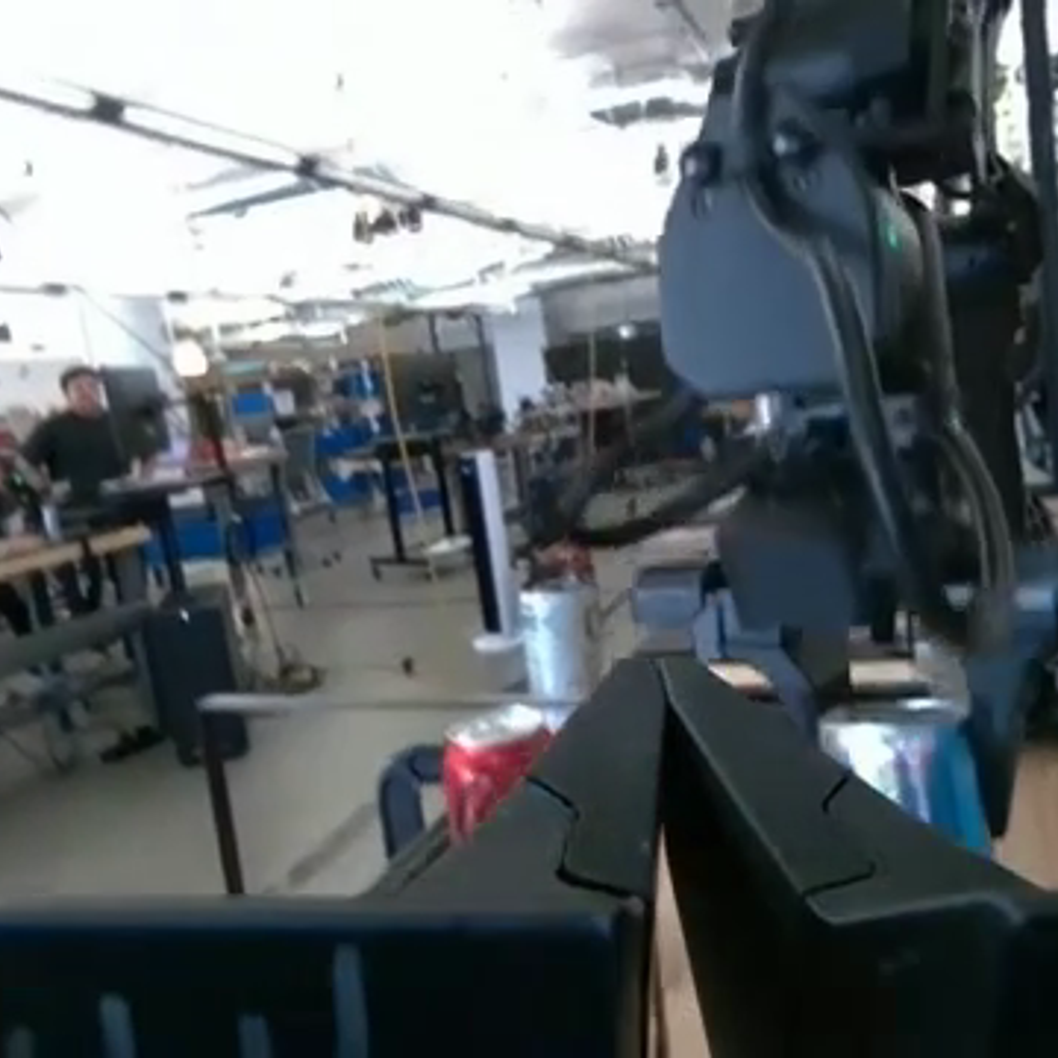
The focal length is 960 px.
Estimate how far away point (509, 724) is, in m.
0.516
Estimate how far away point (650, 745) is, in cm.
8.1
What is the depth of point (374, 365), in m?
5.363
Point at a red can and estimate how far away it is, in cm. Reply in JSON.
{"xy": [492, 745], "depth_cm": 50.1}
